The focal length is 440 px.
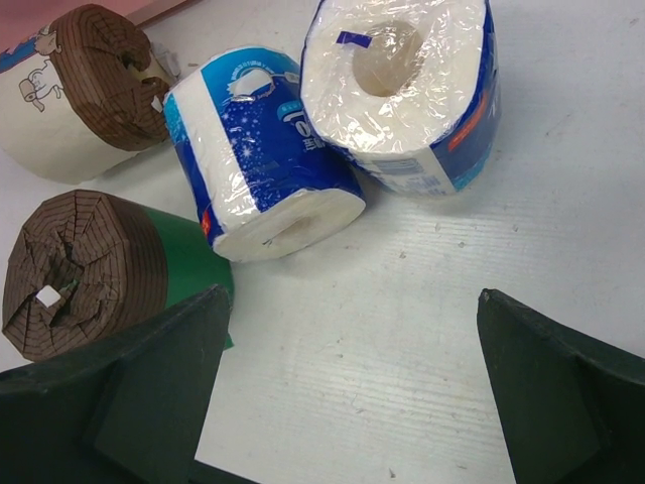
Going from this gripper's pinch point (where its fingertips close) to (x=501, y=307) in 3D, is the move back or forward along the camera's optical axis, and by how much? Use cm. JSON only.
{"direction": "back", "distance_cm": 3.0}

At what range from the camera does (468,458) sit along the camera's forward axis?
287mm

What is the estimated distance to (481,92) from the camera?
20.4 cm

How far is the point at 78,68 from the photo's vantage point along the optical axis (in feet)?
1.108

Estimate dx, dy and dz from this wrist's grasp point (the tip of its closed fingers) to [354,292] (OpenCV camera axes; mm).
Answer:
(15, 21, 184)

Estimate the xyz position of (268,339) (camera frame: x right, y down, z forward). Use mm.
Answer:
(-43, 79, 360)

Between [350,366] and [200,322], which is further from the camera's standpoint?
[350,366]

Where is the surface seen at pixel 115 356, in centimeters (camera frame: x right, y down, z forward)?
(-4.0, 2.2, 8.9)

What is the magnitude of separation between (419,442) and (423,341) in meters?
0.070

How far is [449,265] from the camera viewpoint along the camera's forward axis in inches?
12.03

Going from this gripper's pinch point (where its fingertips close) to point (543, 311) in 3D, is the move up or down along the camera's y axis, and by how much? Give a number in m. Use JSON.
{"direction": "down", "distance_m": 0.028}

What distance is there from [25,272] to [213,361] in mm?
236

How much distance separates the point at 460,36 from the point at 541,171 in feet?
0.412

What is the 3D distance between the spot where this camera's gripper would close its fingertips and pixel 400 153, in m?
0.096

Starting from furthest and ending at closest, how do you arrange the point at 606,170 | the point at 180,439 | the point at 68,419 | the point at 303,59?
the point at 606,170
the point at 303,59
the point at 180,439
the point at 68,419

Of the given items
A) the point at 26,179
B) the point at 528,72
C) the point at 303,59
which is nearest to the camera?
the point at 303,59

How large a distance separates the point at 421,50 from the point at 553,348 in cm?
17.3

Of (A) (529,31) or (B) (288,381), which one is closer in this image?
(A) (529,31)

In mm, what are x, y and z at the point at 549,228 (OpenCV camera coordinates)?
(153, -9, 281)

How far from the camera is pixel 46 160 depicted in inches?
14.92

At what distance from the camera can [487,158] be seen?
0.292 metres

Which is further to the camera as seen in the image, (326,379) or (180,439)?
(326,379)

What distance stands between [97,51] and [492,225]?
1.061 ft

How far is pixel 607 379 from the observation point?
0.225ft

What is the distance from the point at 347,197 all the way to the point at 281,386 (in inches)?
6.52

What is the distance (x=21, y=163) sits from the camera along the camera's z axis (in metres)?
0.382

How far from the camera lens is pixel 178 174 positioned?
415 mm
